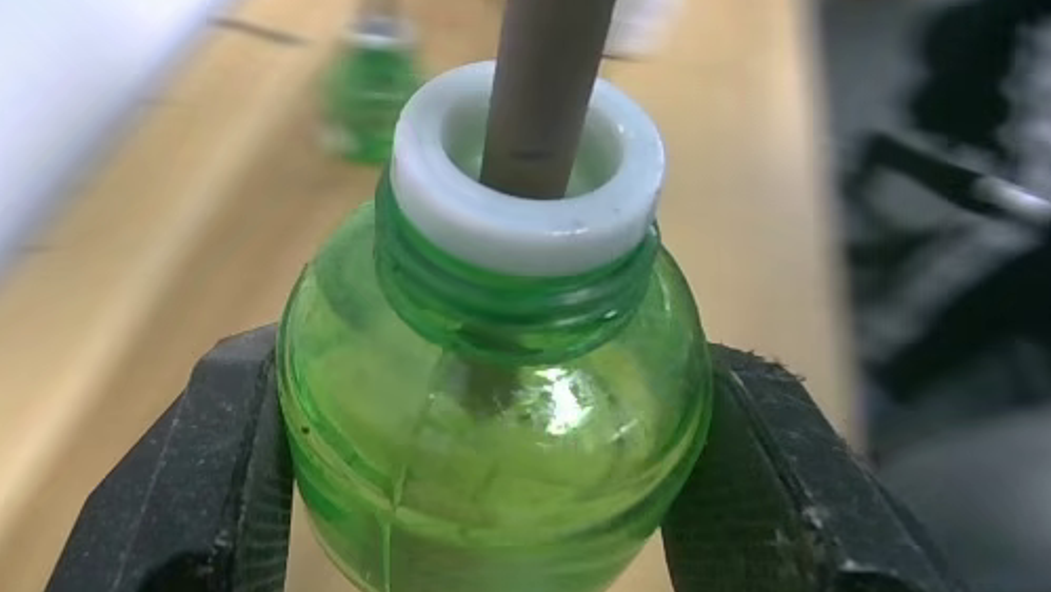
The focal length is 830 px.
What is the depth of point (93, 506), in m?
0.064
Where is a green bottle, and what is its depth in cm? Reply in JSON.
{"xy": [496, 384], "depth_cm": 6.7}
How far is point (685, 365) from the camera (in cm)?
7.3
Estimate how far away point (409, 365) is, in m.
0.068
